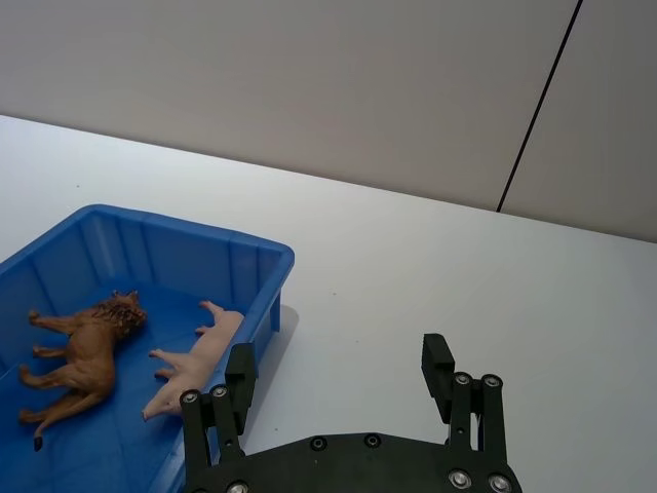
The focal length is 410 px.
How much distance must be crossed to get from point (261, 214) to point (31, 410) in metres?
0.28

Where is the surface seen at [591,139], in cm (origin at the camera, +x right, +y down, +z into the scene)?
(29.6, -12.0, 44.7)

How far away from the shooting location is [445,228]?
47.3 cm

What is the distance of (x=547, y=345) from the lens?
346 mm

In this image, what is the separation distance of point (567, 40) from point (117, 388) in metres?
0.51

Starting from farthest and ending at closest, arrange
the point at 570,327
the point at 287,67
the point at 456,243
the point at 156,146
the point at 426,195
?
the point at 156,146 → the point at 426,195 → the point at 287,67 → the point at 456,243 → the point at 570,327

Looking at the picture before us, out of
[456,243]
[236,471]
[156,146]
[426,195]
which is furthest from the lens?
[156,146]

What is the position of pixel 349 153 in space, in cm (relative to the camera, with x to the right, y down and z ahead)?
(3.0, -12.2, 52.8)

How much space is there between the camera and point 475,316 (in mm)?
367

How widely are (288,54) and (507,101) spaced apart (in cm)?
25.6

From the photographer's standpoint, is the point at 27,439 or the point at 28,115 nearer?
the point at 27,439

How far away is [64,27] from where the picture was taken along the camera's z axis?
52.3cm

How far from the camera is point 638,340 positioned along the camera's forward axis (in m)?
0.36

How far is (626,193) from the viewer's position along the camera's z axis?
470mm

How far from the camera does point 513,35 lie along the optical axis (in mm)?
411

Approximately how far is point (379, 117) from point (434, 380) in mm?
398

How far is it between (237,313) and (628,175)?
0.46 m

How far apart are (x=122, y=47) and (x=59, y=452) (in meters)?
0.49

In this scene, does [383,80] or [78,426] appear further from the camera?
[383,80]

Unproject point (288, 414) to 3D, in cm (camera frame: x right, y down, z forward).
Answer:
(-2.6, 11.5, 27.7)

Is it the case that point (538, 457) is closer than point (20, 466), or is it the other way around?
point (20, 466)

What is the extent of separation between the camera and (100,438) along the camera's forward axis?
0.810 ft

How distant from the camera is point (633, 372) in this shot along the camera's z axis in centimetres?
33.1
